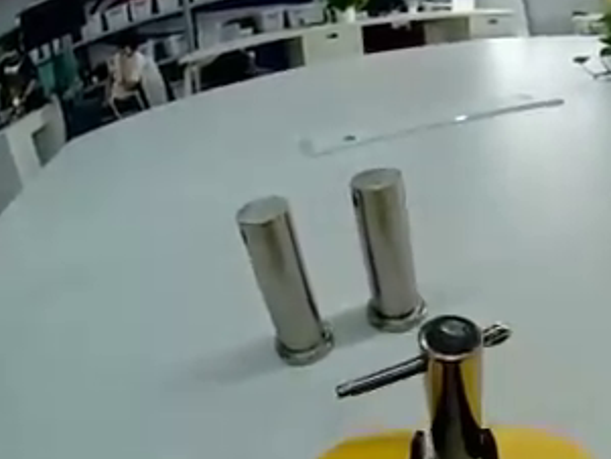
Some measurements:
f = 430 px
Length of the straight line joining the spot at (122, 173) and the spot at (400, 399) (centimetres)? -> 44.7
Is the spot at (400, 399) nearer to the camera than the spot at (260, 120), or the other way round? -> spot at (400, 399)
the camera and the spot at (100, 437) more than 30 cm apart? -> no
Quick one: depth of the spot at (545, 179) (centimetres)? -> 25.8
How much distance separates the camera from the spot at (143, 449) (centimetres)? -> 14.8
